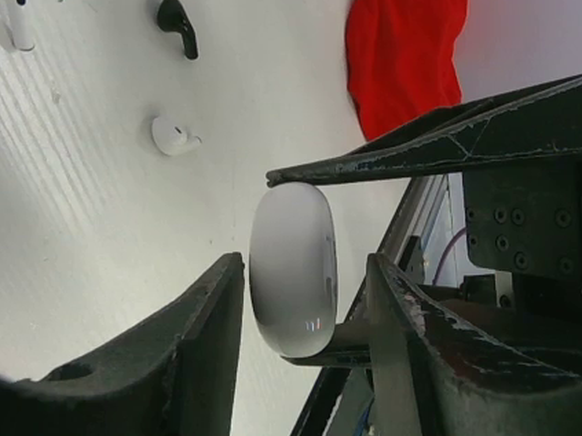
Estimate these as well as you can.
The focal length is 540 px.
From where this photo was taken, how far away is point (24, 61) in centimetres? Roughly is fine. ~18 cm
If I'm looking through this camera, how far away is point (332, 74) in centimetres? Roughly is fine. ~42 cm
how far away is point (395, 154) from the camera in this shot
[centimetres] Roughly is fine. ~15 cm
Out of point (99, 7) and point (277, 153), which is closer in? point (99, 7)
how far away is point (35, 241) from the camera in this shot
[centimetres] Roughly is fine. ~19 cm
